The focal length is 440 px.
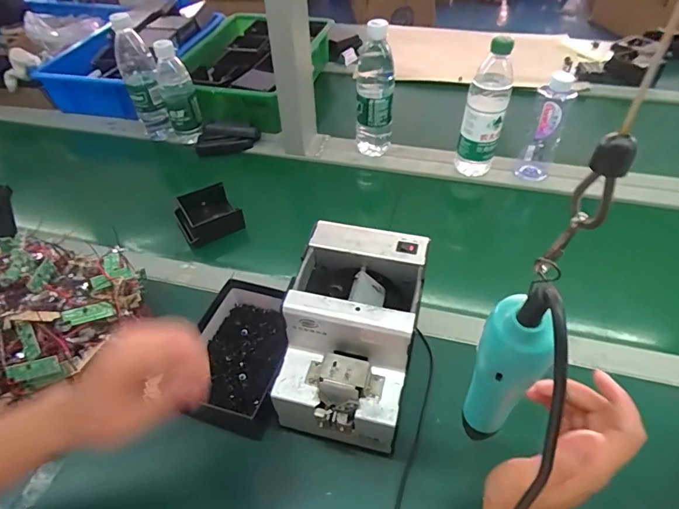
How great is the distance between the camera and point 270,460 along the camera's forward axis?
45.3 centimetres

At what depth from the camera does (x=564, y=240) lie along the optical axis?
201 millimetres

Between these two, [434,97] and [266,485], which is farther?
[434,97]

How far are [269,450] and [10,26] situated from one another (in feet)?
5.026

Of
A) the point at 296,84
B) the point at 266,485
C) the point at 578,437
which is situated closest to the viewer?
the point at 578,437

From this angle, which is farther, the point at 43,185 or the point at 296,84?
the point at 43,185

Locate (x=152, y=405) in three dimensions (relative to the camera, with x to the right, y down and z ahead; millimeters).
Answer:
(-130, 106, 304)

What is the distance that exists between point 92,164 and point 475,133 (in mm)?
844

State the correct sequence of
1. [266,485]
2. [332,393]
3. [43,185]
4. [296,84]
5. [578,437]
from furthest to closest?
[43,185], [296,84], [266,485], [332,393], [578,437]

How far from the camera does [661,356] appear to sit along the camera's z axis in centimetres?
52.8

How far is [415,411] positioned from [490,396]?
0.180 metres

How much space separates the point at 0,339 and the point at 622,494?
0.669 meters

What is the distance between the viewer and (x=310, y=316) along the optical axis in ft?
1.318

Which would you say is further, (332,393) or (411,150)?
(411,150)

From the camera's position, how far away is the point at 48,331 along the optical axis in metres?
0.476

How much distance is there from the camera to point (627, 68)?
3.371 ft

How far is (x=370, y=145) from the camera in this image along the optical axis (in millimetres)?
839

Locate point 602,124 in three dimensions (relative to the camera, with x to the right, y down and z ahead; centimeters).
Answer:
(64.4, -31.8, 107.0)

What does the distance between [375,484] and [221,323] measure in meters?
0.263

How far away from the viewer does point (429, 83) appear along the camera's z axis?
1.079 m

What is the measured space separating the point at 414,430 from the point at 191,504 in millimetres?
235

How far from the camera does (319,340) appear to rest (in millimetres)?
430

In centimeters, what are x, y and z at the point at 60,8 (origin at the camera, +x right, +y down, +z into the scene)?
(-82.4, -72.7, 129.0)
